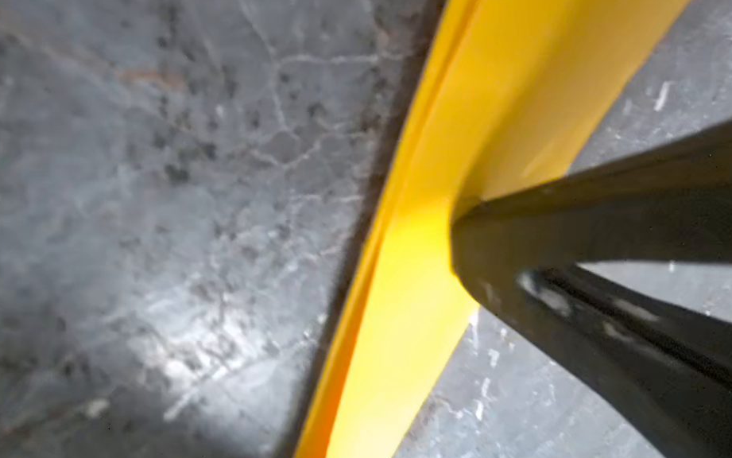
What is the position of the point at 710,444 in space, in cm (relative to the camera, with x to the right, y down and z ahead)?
(5.2, 3.1, 8.1)

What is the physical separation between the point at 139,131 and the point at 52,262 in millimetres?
18

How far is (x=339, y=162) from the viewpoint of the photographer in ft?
0.278

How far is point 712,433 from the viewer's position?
82mm

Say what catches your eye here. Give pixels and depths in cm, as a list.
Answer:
- yellow paper plane (404, 327): 10.1 cm

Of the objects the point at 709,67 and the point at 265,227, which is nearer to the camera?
the point at 265,227

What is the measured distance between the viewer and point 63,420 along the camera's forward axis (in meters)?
0.065

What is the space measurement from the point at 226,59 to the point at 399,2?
0.030 metres

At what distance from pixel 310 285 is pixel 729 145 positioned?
6.1 cm

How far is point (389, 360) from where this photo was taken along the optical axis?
0.331 ft

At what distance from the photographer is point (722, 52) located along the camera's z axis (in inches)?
6.50

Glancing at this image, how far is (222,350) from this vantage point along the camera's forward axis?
7.8cm

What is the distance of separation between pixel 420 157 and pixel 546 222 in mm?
22

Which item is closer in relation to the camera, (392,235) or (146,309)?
(146,309)

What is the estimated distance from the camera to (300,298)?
85 millimetres

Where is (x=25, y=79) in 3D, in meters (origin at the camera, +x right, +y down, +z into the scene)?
(-0.036, -0.014, 0.055)

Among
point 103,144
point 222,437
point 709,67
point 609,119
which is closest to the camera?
point 103,144

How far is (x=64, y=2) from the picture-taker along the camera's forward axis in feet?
0.184
